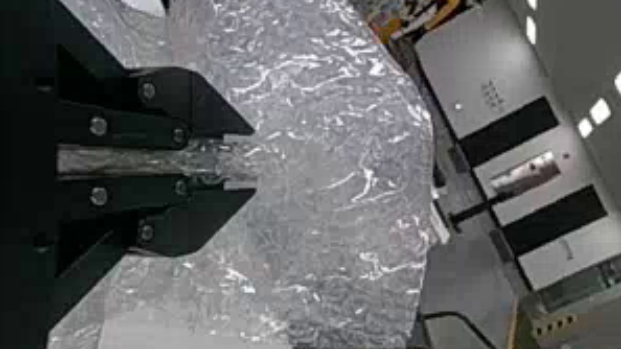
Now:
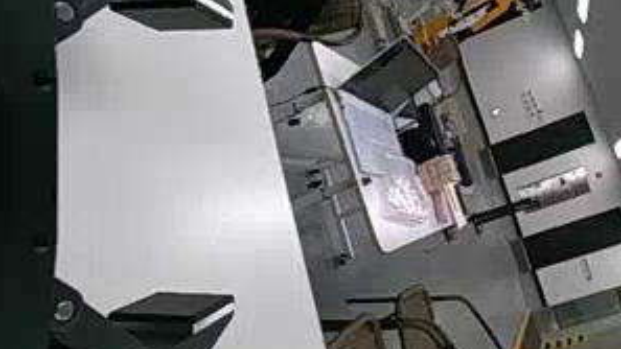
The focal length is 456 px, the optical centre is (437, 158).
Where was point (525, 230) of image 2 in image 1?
[503, 220]
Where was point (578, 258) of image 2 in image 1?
[556, 239]
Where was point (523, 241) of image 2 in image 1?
[502, 230]
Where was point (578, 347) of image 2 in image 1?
[569, 329]
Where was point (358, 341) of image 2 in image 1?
out of view
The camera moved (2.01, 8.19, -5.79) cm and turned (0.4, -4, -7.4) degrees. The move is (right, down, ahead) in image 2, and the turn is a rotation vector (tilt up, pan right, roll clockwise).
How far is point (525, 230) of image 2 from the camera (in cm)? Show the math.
Match in image 1: (503, 220)
Lens distortion: small
Corrected for the turn = (503, 220) rotated by (-0.4, 4, 7.4) degrees = (527, 234)
Disparity in y = 234 - 230 = 4 px, too small to triangulate
Estimated depth: about 1048.5 cm
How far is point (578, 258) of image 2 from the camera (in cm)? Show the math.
Match in image 1: (556, 239)
Lens distortion: small
Corrected for the turn = (556, 239) rotated by (-0.4, 4, 7.4) degrees = (579, 261)
Disparity in y = 261 - 258 = 3 px, too small to triangulate
Estimated depth: about 1014.9 cm
